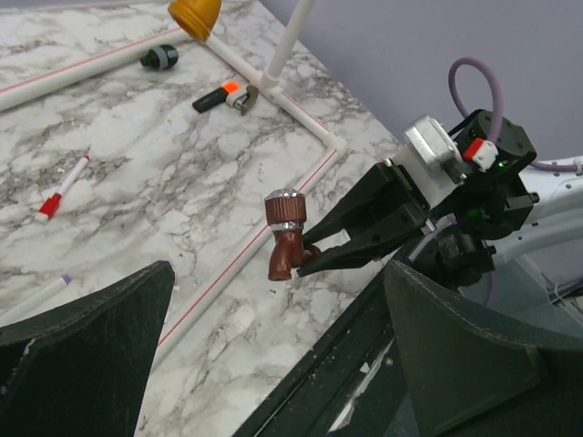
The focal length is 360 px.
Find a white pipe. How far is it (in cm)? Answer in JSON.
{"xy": [15, 95], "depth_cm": 48.8}
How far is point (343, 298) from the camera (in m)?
0.555
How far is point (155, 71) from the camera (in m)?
0.633
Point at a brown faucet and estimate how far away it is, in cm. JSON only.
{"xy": [286, 214], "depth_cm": 31.2}
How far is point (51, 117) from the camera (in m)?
0.503
